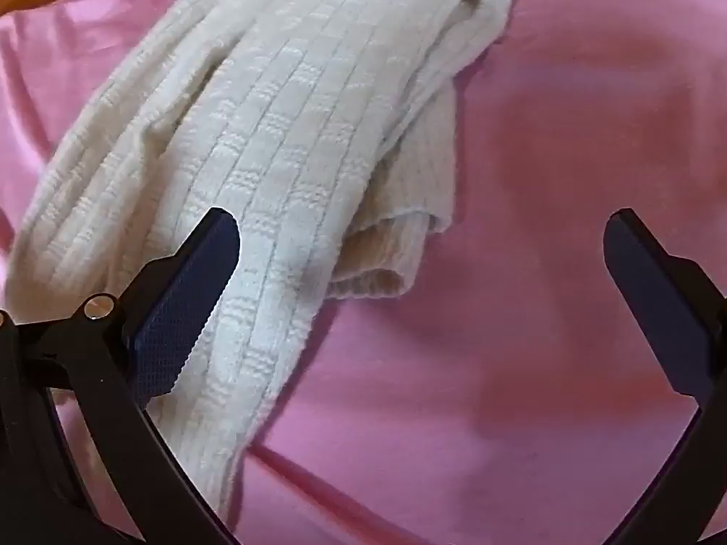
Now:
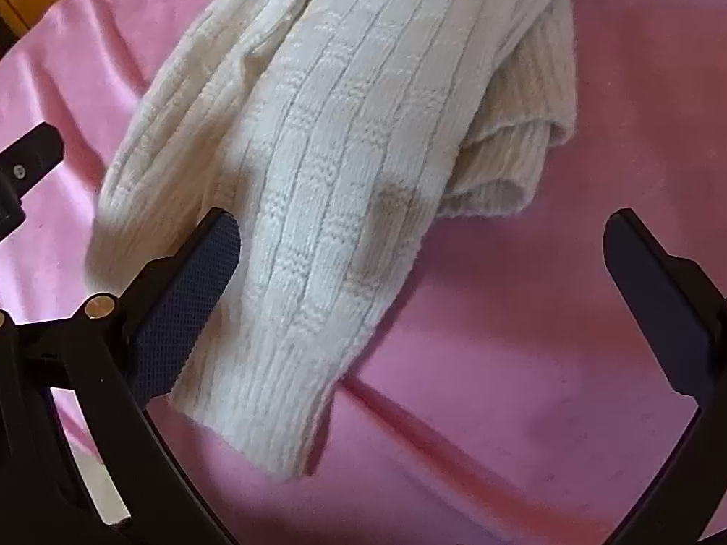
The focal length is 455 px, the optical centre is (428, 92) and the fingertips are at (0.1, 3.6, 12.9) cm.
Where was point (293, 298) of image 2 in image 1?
[198, 373]
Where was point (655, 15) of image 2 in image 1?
[536, 103]
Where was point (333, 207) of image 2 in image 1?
[229, 291]
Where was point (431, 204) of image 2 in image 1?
[320, 289]
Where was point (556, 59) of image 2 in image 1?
[436, 152]
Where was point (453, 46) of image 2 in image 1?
[338, 141]
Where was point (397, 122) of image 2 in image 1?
[285, 214]
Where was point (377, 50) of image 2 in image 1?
[268, 142]
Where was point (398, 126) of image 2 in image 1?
[286, 218]
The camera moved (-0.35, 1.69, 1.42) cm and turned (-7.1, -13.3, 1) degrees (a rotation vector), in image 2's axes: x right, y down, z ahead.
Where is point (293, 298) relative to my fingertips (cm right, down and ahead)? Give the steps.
Match in image 1: (198, 373)
Lens distortion: too large to triangulate
Depth by eye ≈ 16.3 cm
Right of the camera ≈ -5.4 cm
Down from the camera ≈ 8.3 cm
Offset = (right, down, depth) - fingertips = (-5.4, 8.3, 16.3) - (0.1, 3.6, 12.9) = (-5.5, 4.7, 3.4) cm
Between the fingers? no
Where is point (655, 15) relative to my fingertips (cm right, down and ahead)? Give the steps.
Match in image 1: (536, 103)
Lens distortion: too large to triangulate
Depth by eye ≈ 23.7 cm
Right of the camera ≈ 13.1 cm
Down from the camera ≈ -4.5 cm
Offset = (right, down, depth) - fingertips = (13.1, -4.5, 23.7) - (0.1, 3.6, 12.9) = (13.0, -8.1, 10.8) cm
Between the fingers? no
